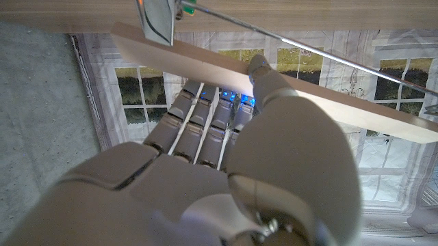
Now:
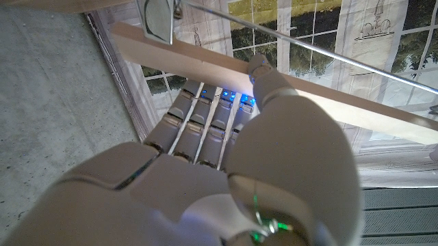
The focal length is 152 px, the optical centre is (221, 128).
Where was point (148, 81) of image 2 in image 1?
[126, 109]
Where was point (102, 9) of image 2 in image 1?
[90, 34]
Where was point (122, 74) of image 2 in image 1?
[98, 98]
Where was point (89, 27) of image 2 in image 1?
[71, 47]
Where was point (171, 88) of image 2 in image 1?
[150, 120]
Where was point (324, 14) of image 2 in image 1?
[306, 75]
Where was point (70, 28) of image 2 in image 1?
[49, 45]
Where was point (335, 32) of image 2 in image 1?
hidden
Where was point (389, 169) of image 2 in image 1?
[370, 232]
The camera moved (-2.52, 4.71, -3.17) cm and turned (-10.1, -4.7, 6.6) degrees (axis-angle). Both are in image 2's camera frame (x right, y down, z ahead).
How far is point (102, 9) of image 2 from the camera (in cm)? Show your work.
Same point in image 1: (90, 34)
Lens distortion: small, but non-square pixels can throw off triangulation
Depth by eye ≈ 50.7 cm
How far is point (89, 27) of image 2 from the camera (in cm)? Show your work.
Same point in image 1: (71, 47)
Lens distortion: small, but non-square pixels can throw off triangulation
Depth by eye ≈ 54.8 cm
